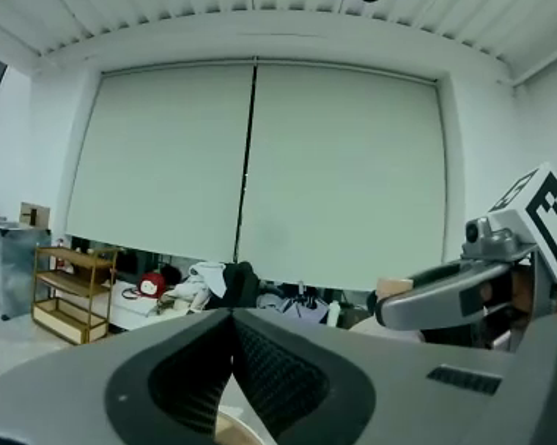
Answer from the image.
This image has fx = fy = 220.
Operator: Distance of point <397, 176> from the lens?
[1] 309cm
[2] 173cm
Robot: 2
Operator: Does point <137, 150> lie beyond 100cm of the camera?
[1] No
[2] Yes
Robot: 2
Operator: From this vantage point, how far off is point <110, 245>?
[1] 235cm
[2] 161cm
Robot: 2
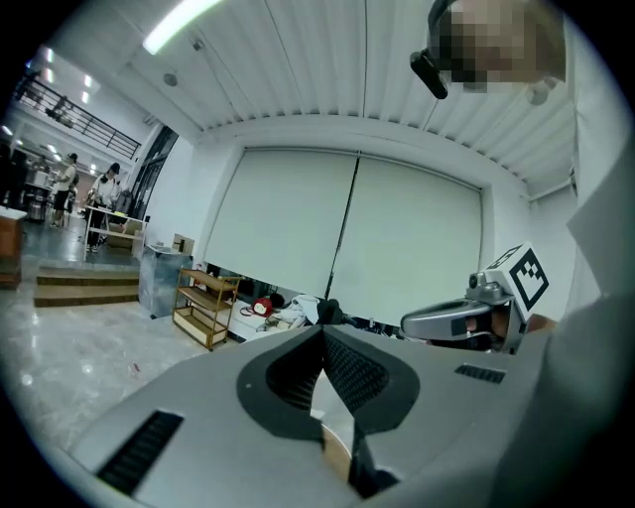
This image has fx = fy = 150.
Operator: Distance of point <238, 154> from the lens?
[1] 184cm
[2] 131cm
Robot: 1
Operator: Does point <280, 148> lie beyond 90cm of the camera?
[1] Yes
[2] No
Robot: 1
Operator: From this vantage point, how far off is point <310, 293>?
[1] 98cm
[2] 158cm
Robot: 2
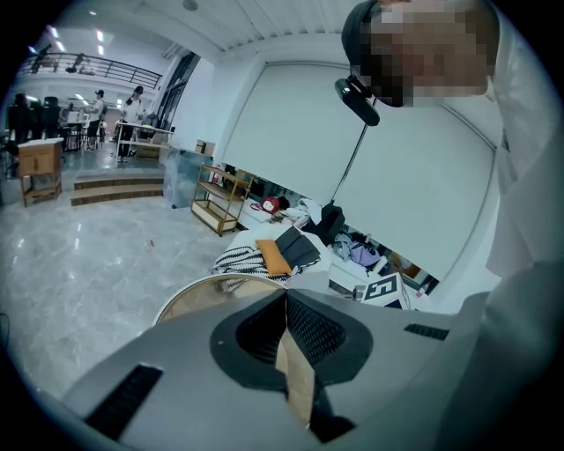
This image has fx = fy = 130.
Operator: Distance of point <189, 197> from the lens?
[1] 249cm
[2] 376cm
[3] 109cm
[4] 165cm
Robot: 4
Operator: Does point <339, 175> lie beyond 50cm of the camera?
[1] No
[2] Yes
Robot: 2
Operator: From this vantage point, how far off is point <382, 140>?
[1] 68cm
[2] 44cm
[3] 160cm
[4] 104cm
Robot: 4
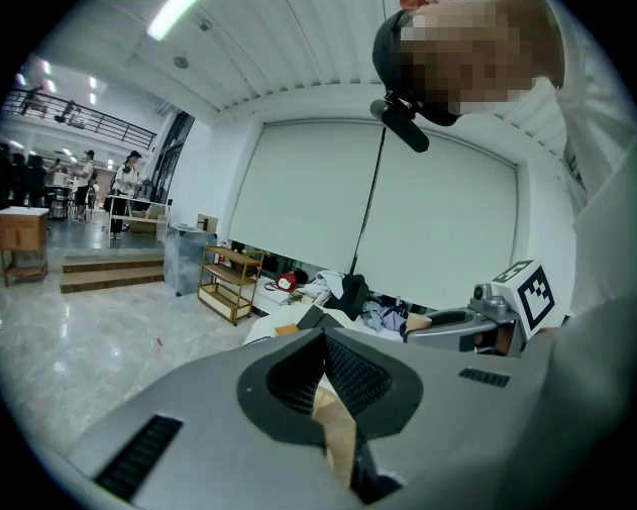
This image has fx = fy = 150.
Operator: Distance of point <231, 175> from the lens?
[1] 588cm
[2] 391cm
[3] 261cm
[4] 174cm
Robot: 4
Operator: Does point <279, 214> lie beyond 100cm of the camera?
[1] Yes
[2] No
Robot: 1
Operator: From this vantage point, how far off is point <366, 314>?
[1] 135cm
[2] 586cm
[3] 281cm
Robot: 1
